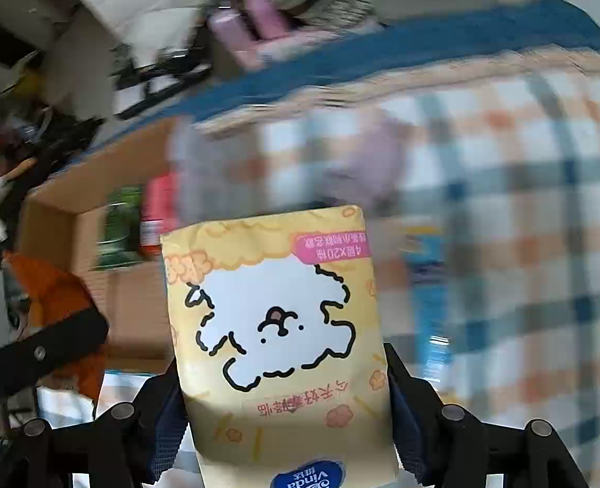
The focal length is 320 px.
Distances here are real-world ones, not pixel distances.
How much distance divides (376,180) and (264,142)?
137mm

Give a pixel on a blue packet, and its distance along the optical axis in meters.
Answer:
(430, 305), 0.262 meters

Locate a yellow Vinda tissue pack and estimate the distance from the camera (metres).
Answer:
[279,343], 0.082 metres

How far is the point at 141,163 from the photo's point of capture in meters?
0.357

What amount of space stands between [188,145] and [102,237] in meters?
0.179

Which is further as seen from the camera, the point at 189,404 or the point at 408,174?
the point at 408,174

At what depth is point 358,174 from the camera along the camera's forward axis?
0.300 m

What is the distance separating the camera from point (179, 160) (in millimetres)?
270

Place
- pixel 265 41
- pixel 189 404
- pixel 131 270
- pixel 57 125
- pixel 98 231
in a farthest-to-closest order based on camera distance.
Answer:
1. pixel 57 125
2. pixel 265 41
3. pixel 98 231
4. pixel 131 270
5. pixel 189 404

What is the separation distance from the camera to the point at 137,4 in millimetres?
861

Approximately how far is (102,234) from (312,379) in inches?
14.94

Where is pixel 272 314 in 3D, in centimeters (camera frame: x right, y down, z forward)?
(-0.7, 1.8, 8.3)

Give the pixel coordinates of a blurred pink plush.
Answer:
(372, 159)

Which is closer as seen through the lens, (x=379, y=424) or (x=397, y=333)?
(x=379, y=424)

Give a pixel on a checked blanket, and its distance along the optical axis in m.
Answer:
(551, 249), 0.242 m

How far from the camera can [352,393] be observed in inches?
3.26

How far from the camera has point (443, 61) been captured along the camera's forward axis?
0.306 metres

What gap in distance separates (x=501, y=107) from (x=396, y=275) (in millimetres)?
213

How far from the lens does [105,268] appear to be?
1.190ft

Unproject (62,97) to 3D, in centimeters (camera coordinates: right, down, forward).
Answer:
(-199.6, -129.5, 199.7)

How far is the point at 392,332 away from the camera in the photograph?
27.3cm
